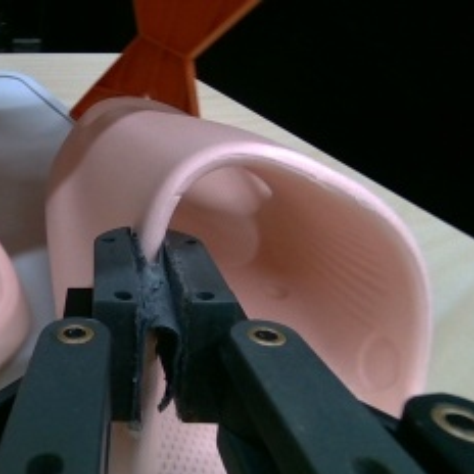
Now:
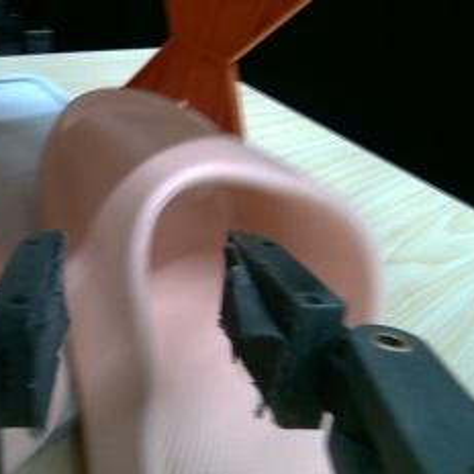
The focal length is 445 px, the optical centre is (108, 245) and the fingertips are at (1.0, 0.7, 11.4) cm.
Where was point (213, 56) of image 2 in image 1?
[174, 51]
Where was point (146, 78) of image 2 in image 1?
[116, 74]
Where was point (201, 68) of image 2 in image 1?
[163, 62]
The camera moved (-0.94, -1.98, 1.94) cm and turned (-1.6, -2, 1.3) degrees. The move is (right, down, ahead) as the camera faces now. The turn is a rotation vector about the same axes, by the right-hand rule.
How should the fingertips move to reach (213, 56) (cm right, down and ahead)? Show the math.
In image 1: (174, 51)
Lens distortion: small
Without the rotation = (174, 51) rotated by (1.6, 2, -1.3) degrees = (186, 33)
Parallax in x = 186 − 213 = -27 px
Pixels from centre = 186 − 108 = 78 px
Depth = (focal length × move right − pixels from centre × move ahead) / parallax = (445 × (-0.94) − 78 × 1.94) / (-27) = (-418.3 − 151.32) / (-27) = -569.62 / (-27) = 21.1 cm
Right of the camera = (x − centre x) × depth / focal length = (213 − 108) × 21.1 / 445 = 5.0 cm
Down from the camera = (y − centre y) × depth / focal length = (56 − 245) × 21.1 / 445 = -9.0 cm
Offset = (right, down, depth) − fingertips = (5.0, -9.0, 21.1) − (1.0, 0.7, 11.4) = (4.0, -9.7, 9.7) cm
Is that point where the fingertips would close? no
